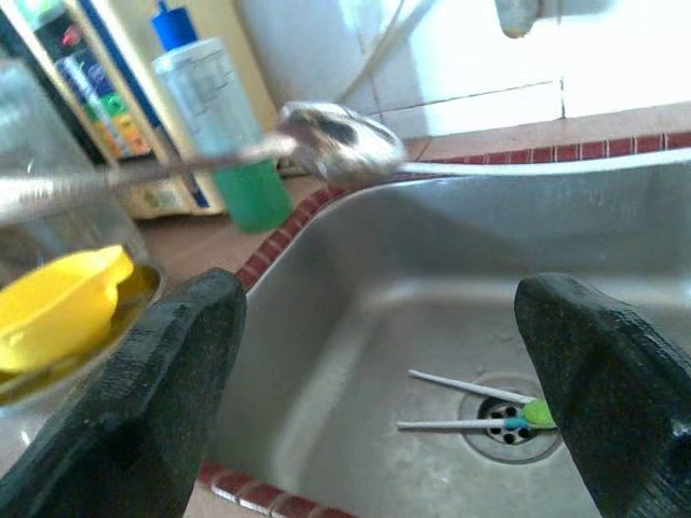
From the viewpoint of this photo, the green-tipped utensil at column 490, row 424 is 355 millimetres away.
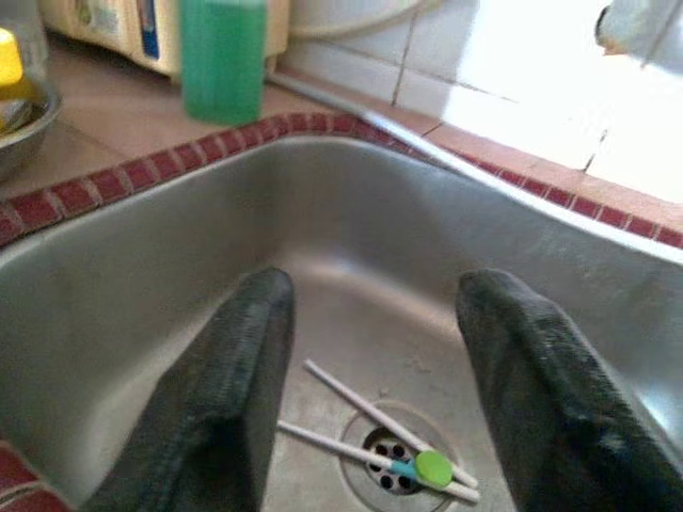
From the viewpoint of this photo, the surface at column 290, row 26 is 432 millimetres away.
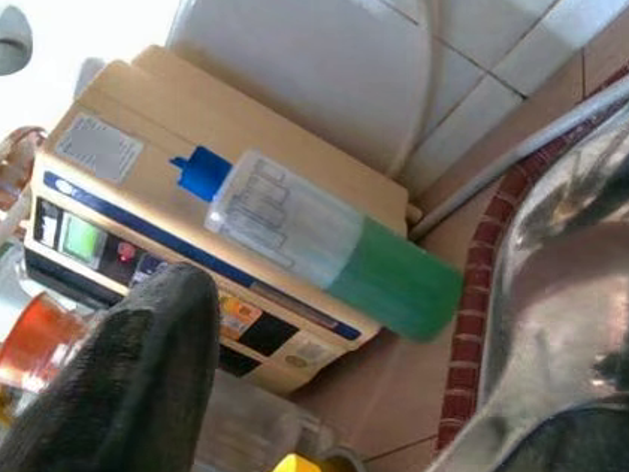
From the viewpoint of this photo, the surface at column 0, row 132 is 676 millimetres away.
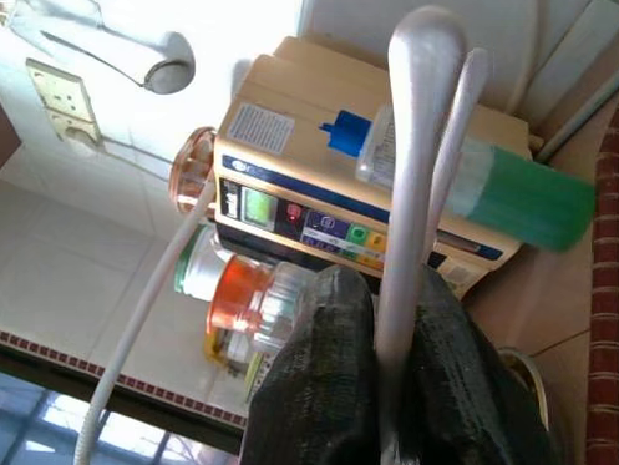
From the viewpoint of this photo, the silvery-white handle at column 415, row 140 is 64 millimetres away.
